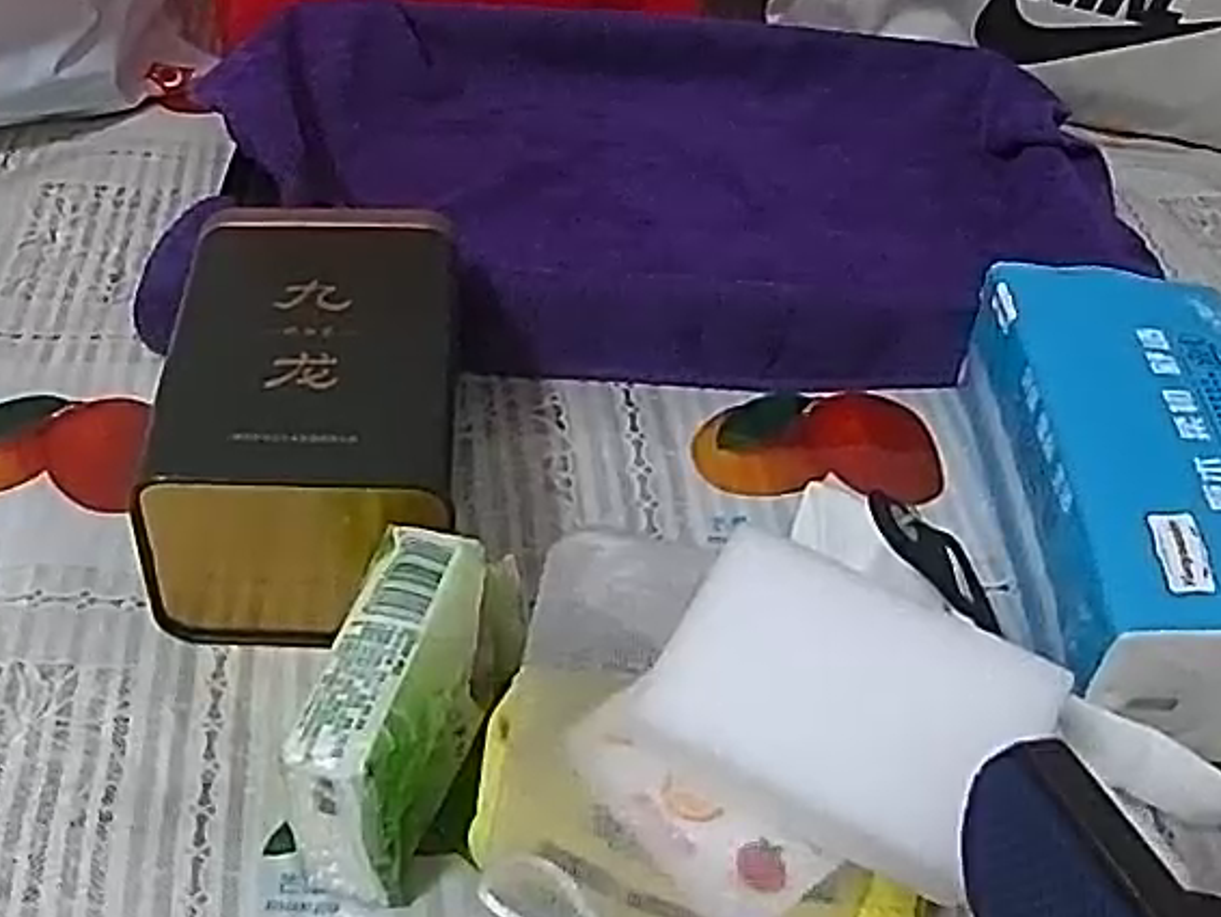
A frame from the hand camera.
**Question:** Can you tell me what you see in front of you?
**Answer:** I see a patterned tablecloth with a dark tin, a green packet, a white spongy block, a blue package and a large draped cloth on it.

**Question:** Judging by the image, how wide do you think the dark tea tin at [300, 417] is?
**Answer:** Approximately 0.078 m.

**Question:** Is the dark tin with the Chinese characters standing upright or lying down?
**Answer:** The tin is lying down, with its gold-coloured end facing me.

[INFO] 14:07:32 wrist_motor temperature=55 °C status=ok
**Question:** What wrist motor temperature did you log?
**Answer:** 55 °C

**Question:** which is deeper the dark tea tin at [300, 417] or the purple cloth bin at [652, 188]
**Answer:** The purple cloth bin.

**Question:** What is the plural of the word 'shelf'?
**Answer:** The plural of 'shelf' is 'shelves'.

**Question:** Give an estimate of the overall length of the dark tea tin at [300, 417].
**Answer:** Approximately 0.130 m.

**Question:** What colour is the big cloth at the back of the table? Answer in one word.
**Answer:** Purple

